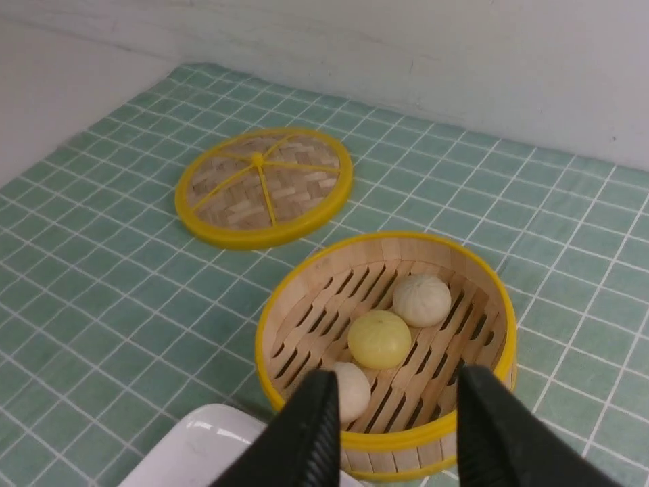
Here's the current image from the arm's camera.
Point (332,279) or point (469,446), which one's closer? Format: JSON Answer: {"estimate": "point (469,446)"}
Point (257,204) and point (364,237): which is further from the camera? Format: JSON Answer: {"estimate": "point (257,204)"}
the camera and point (22,127) less than 60 centimetres apart? Format: JSON Answer: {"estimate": false}
What depth does the camera see point (46,84) at, in centimeters? Format: JSON Answer: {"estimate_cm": 115.9}
how far point (22,127) from point (257,204)
(in centimeters) Format: JSON Answer: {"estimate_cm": 51.6}
What distance separates point (476,237) from the camera, in centimeters? Format: JSON Answer: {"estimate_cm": 66.8}
How far does point (364,237) sit from point (332,279), in centimeters? Format: JSON Answer: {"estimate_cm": 5.2}
